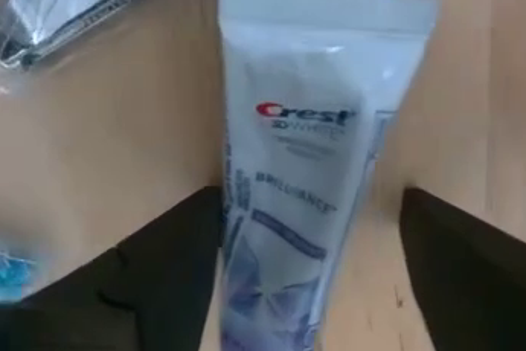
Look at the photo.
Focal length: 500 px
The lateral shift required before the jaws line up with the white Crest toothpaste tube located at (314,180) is 4 mm to the left.
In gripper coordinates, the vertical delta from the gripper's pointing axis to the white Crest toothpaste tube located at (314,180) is 18 mm up.
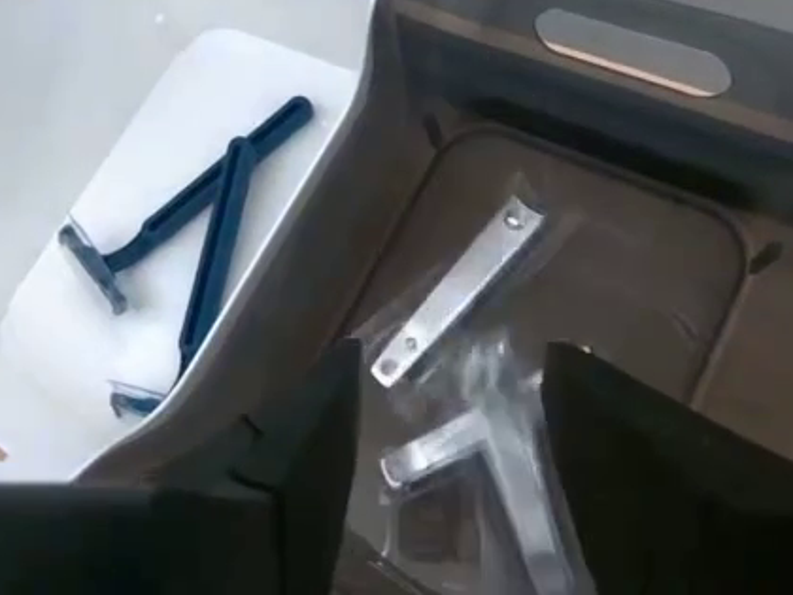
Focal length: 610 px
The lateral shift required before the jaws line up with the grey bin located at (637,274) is 69 mm to the right.
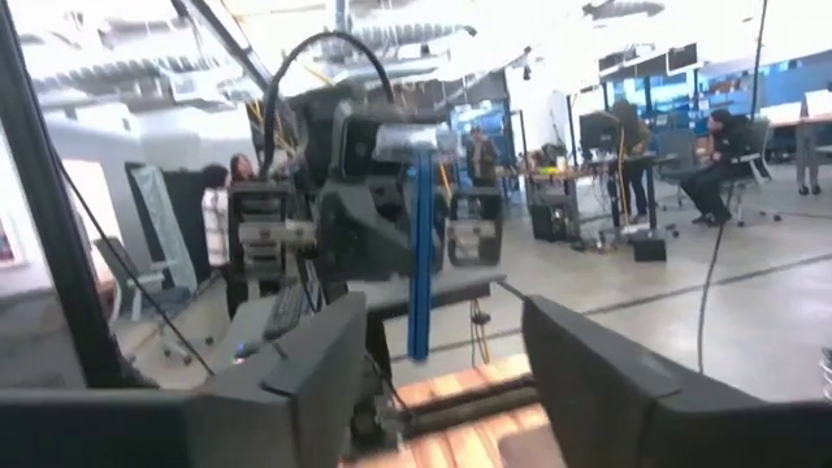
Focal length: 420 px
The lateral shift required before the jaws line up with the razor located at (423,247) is 6 mm to the left.
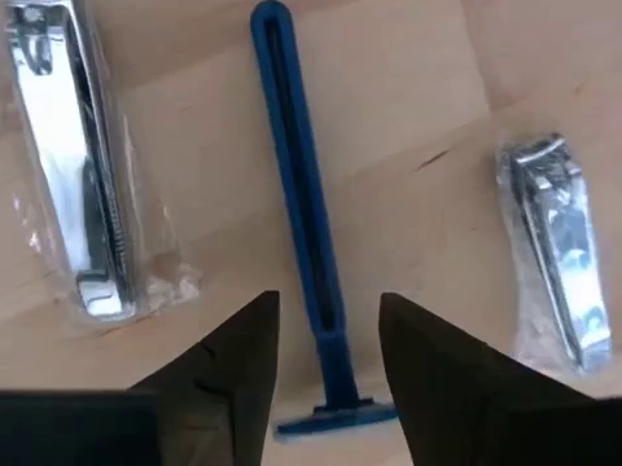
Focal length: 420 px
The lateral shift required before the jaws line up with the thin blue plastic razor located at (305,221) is 9 mm to the left.
